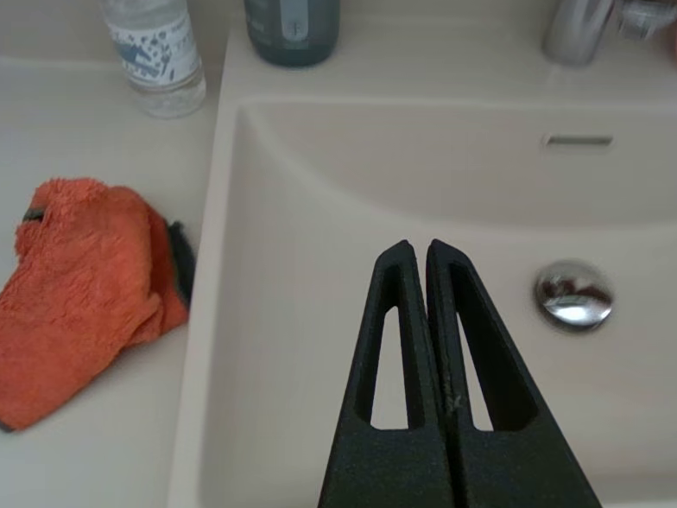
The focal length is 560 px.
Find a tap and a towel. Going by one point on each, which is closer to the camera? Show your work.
Tap: pixel (581, 13), depth ≈ 46.6 cm
Towel: pixel (77, 300), depth ≈ 33.7 cm
Depths: 33.7 < 46.6
Answer: towel
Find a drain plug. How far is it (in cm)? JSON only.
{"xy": [573, 292], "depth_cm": 50.0}
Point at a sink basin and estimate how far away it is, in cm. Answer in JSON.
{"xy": [491, 190], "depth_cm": 51.1}
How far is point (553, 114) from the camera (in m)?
0.469
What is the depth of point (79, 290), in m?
0.337
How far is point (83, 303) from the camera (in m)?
0.338
